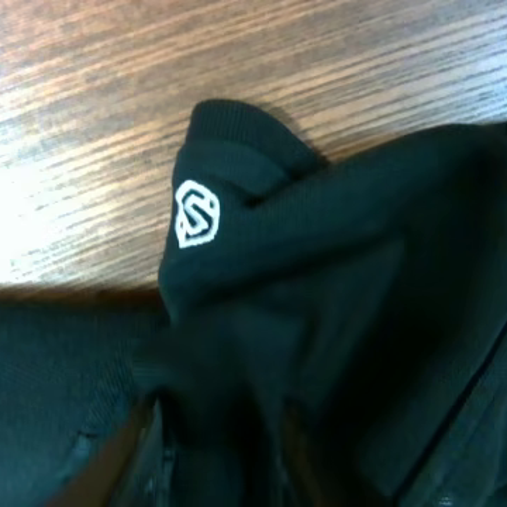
The side-to-side move that centers the gripper on the garment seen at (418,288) is 55 mm to the right.
Only counting the approach direction, the garment is forward of the fingertip plane by 41 mm.
